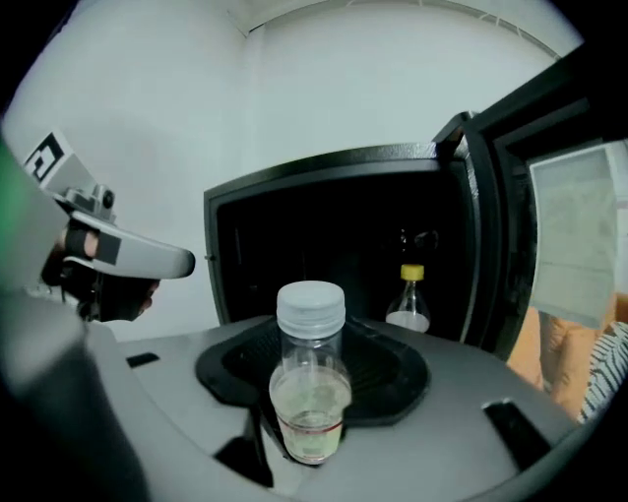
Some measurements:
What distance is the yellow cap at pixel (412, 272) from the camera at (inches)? 6.4 in.
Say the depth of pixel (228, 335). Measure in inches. 2.6 in.
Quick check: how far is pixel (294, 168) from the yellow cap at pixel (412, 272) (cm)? 19.0 cm.
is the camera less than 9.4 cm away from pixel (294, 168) No.
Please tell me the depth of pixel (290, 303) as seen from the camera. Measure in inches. 3.1 in.
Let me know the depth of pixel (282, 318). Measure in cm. 8.3 cm.
